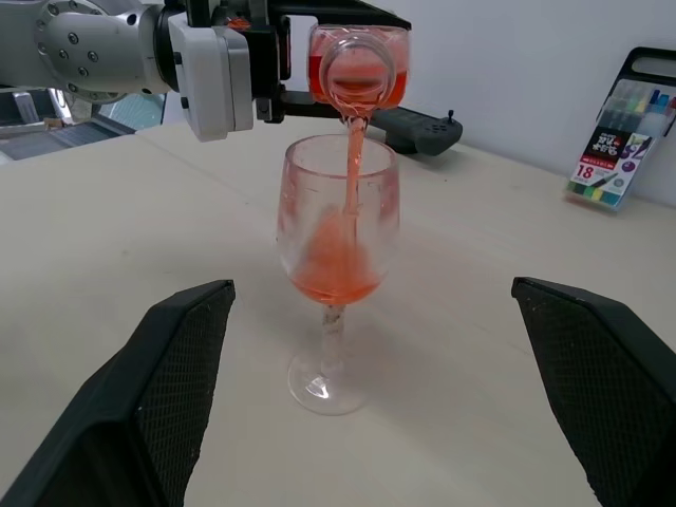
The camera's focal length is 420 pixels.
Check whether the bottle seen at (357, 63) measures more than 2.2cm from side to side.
Yes

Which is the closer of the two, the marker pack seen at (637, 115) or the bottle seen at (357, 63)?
The bottle is nearer.

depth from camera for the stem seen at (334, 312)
Estimated at 0.272m.

